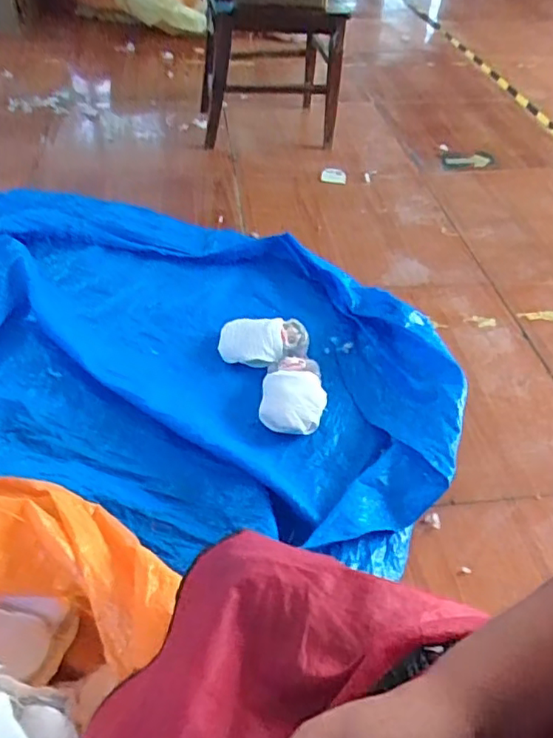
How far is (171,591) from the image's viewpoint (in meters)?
0.674

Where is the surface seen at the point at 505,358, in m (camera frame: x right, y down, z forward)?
(0.499, -0.023, 1.253)

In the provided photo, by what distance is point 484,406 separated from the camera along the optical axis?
115.4 centimetres

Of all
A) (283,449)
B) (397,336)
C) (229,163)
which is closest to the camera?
(283,449)

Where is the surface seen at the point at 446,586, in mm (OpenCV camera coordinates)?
(257, 329, 870)

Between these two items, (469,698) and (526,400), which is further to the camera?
(526,400)

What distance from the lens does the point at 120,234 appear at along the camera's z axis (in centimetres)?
138.3

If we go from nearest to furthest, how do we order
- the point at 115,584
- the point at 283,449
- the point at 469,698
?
the point at 469,698 < the point at 115,584 < the point at 283,449

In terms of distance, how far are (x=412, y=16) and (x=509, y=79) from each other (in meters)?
0.503

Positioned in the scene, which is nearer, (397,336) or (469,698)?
(469,698)

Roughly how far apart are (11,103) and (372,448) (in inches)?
60.73

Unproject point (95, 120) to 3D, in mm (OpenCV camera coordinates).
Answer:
(-560, -768, 1772)

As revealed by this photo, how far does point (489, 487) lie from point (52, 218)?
3.734 feet

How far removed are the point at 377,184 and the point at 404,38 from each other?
40.81 inches

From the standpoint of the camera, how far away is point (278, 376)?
3.568 feet

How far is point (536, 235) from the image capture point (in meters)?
1.577

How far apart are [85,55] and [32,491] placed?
6.784 ft

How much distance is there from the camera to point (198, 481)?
96.0cm

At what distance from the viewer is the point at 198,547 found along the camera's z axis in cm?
88.8

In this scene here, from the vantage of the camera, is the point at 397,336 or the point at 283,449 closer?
the point at 283,449

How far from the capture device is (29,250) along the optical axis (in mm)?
1299

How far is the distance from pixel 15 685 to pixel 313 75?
185.4 cm

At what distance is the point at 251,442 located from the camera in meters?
1.015
